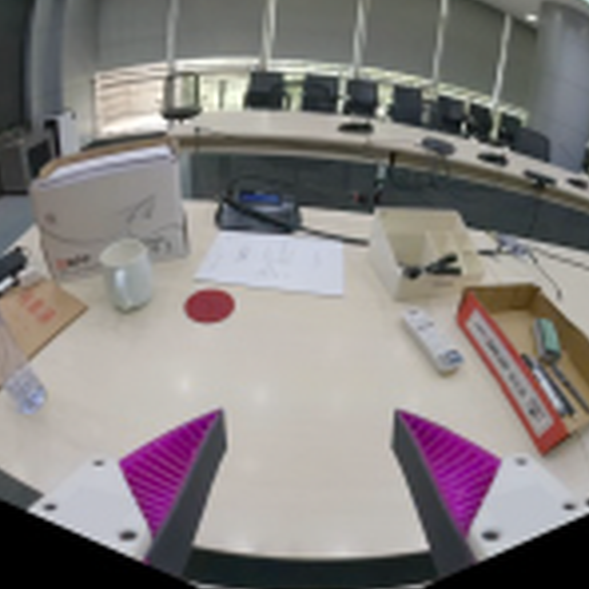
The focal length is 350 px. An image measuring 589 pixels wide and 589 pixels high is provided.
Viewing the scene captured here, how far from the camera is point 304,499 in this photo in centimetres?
35.3

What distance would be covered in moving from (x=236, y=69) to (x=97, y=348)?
16.536 ft

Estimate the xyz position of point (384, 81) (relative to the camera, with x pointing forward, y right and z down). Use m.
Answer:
(4.543, 1.357, -3.310)

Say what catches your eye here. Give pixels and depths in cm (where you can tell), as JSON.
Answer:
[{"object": "pale table", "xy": [304, 380], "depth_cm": 50.0}, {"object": "white sheet", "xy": [276, 260], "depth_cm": 73.8}, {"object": "pale cup", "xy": [129, 272], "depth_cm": 53.4}, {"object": "small clear bottle", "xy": [25, 392]}, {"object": "orange-rimmed open box", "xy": [535, 364]}, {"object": "white box", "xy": [105, 208], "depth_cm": 57.8}]

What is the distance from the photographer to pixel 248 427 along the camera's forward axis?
1.408 feet

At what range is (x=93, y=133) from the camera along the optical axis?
4.259m

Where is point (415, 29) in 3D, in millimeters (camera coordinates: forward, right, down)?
(3970, 1835, -4124)

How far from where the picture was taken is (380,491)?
0.362 m

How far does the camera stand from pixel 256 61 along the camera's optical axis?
4196 mm

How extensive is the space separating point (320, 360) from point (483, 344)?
0.948 feet

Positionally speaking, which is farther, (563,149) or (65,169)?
(563,149)

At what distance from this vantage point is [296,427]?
434 millimetres

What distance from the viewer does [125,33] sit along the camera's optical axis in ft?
11.497

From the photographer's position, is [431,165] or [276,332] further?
[431,165]

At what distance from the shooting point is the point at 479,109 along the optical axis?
4.683 meters

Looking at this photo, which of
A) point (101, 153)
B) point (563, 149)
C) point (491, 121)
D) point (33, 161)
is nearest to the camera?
point (101, 153)

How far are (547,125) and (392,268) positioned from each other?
451.7 cm

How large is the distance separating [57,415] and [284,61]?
5.272 meters
